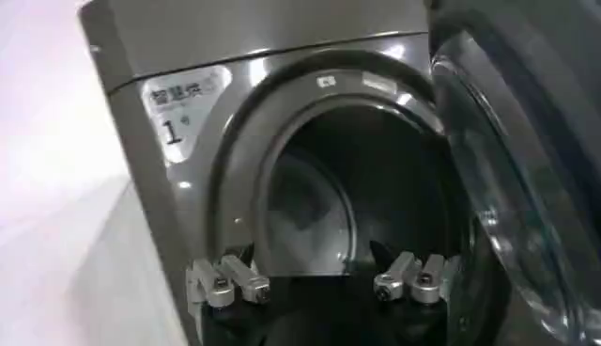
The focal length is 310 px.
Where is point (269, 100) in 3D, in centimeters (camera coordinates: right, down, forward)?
(-4.9, -11.6, 47.0)

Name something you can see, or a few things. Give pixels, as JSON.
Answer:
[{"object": "door", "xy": [512, 188]}]

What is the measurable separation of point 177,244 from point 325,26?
1.457ft

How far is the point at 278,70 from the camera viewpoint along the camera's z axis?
0.489 m

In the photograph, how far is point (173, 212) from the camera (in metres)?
0.402

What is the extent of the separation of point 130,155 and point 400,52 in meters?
0.527

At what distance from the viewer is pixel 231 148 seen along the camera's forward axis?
0.433m

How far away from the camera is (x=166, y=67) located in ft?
1.416

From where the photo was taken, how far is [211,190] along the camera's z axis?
0.421 m

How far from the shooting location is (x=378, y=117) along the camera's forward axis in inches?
23.13

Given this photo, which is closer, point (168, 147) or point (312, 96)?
point (168, 147)

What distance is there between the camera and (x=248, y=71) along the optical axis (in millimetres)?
470

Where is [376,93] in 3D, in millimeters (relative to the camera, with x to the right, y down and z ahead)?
(135, -151, 561)

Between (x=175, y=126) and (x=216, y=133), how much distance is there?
2.16 inches

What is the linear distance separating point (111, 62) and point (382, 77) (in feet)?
1.435

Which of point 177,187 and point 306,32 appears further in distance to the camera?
point 306,32

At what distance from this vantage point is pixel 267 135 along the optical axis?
1.511 feet
